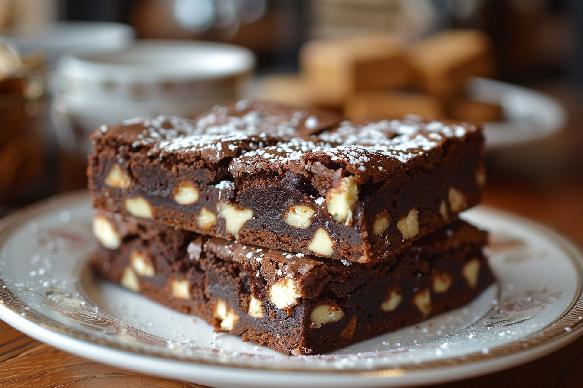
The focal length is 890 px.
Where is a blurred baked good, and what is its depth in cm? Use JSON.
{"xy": [353, 66], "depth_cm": 45.2}
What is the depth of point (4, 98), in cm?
34.1
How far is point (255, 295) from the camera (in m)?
0.27
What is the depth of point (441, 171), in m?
0.28
